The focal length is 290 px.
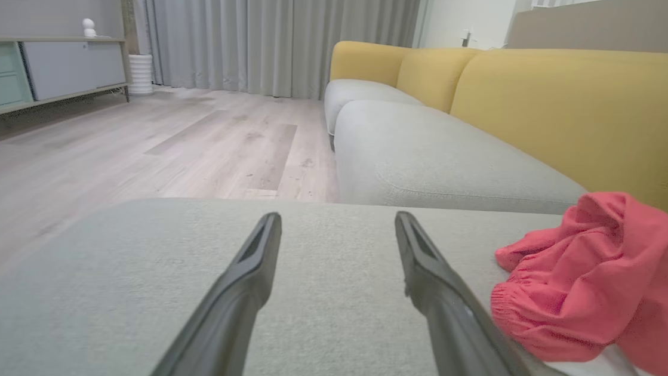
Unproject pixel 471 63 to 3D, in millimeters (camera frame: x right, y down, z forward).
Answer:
(687, -624, 1466)

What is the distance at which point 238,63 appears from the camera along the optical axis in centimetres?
342.1

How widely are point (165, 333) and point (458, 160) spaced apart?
0.68 meters

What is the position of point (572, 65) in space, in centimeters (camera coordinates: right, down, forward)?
(72.5, -37.3, 87.0)

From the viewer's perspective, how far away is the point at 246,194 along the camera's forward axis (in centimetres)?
121.1

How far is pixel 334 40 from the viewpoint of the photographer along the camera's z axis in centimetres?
339.1

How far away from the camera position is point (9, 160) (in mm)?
1259

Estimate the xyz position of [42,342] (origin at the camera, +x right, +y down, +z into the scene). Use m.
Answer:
(-0.207, 0.109, 0.193)

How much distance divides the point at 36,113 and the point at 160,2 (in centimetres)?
189.2

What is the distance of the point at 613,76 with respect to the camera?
720 mm

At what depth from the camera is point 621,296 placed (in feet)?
0.59

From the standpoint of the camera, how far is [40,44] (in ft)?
5.20

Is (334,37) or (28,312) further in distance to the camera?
(334,37)

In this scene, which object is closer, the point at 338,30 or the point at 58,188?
the point at 58,188

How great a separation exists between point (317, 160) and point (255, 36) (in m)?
2.40

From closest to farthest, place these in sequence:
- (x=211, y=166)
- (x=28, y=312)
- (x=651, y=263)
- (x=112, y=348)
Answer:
(x=651, y=263)
(x=112, y=348)
(x=28, y=312)
(x=211, y=166)

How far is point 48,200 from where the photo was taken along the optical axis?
101.4 centimetres

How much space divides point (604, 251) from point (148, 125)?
229.7cm

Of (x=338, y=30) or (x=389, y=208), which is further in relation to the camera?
(x=338, y=30)

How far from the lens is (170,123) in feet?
6.64

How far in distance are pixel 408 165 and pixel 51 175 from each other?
4.693ft

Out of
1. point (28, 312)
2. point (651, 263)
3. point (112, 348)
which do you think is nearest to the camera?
point (651, 263)

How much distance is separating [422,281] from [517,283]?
0.20 meters
